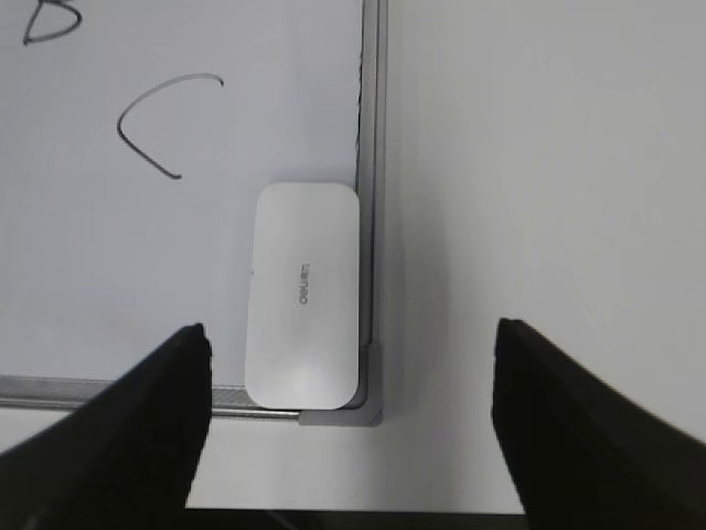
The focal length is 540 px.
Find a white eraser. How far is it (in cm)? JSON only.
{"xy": [302, 311], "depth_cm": 30.5}
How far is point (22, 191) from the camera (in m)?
0.36
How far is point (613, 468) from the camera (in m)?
0.07
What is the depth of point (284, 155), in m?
0.37
